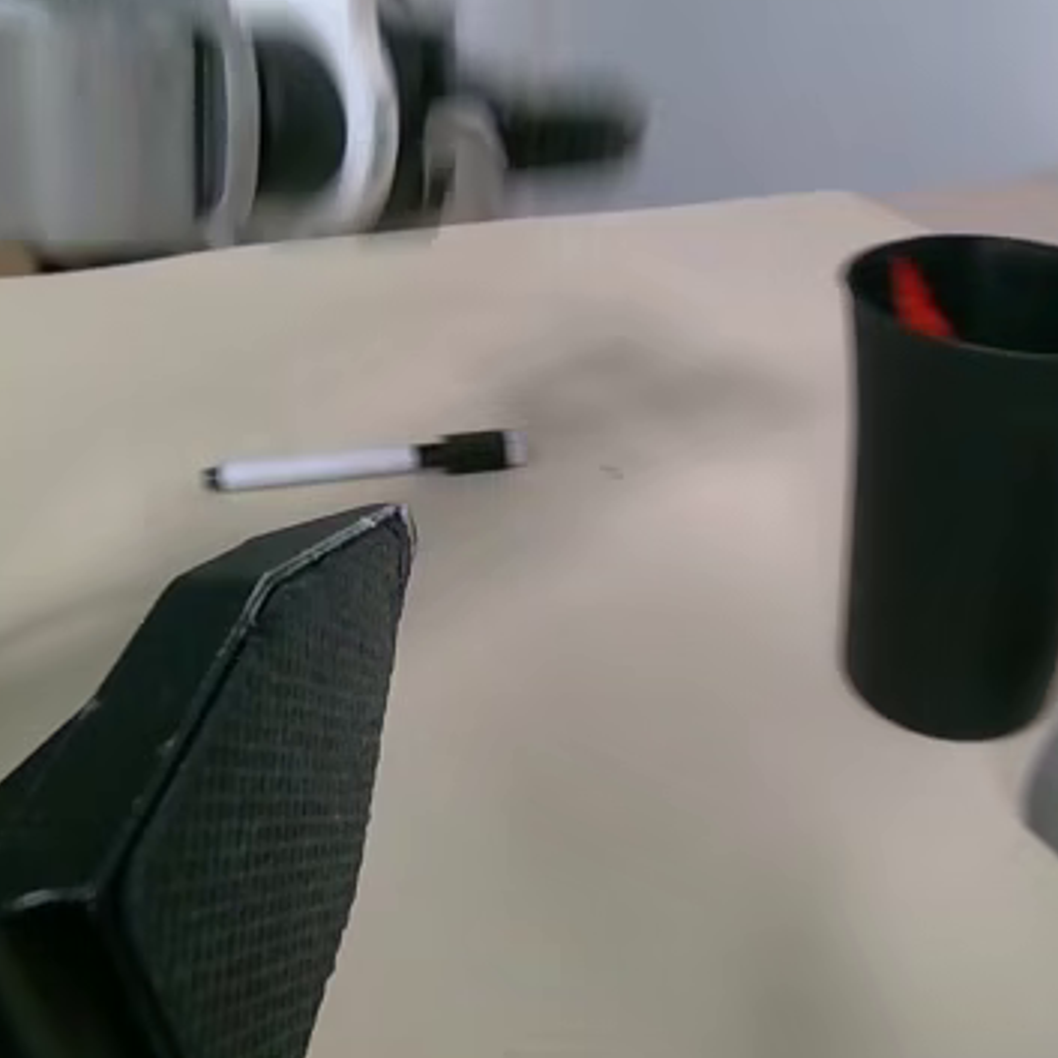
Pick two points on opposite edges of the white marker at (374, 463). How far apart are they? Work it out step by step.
Real size ~ 10.6 cm
Endpoints: (204, 482), (523, 447)
Apparent size = sqrt((523 - 204)**2 + (482 - 447)**2) = 321 px
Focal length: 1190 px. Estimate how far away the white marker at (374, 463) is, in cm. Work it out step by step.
Depth = focal length * real size / apparent size = 1190 * 10.6 / 321 = 39.3 cm
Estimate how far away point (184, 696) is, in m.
0.064
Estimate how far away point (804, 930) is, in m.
0.253
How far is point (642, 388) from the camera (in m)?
0.475
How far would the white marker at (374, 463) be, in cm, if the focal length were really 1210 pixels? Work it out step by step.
Depth = focal length * real size / apparent size = 1210 * 10.6 / 321 = 40.0 cm
